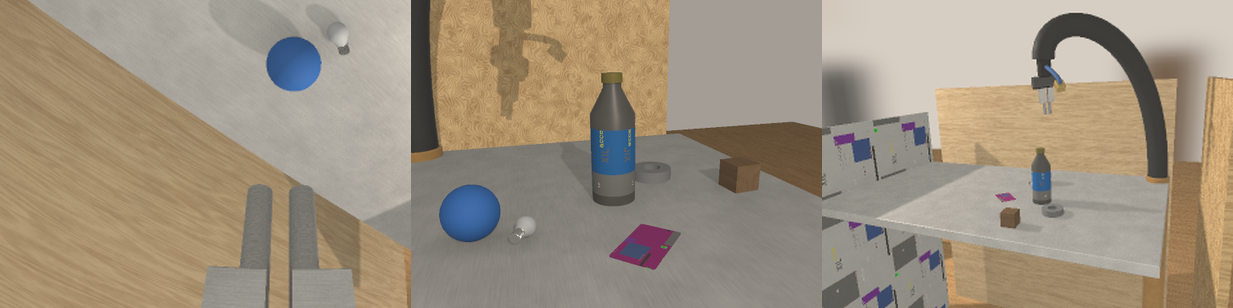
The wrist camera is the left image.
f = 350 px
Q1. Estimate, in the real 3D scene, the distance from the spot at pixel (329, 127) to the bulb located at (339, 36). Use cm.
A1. about 17.5 cm

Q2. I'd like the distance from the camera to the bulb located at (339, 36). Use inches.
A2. about 14.0 in

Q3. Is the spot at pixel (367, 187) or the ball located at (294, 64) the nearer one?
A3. the ball located at (294, 64)

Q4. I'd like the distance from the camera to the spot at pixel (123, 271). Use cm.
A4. about 49.5 cm

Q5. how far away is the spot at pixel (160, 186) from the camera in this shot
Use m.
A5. about 0.599 m

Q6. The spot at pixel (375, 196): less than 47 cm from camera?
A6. no

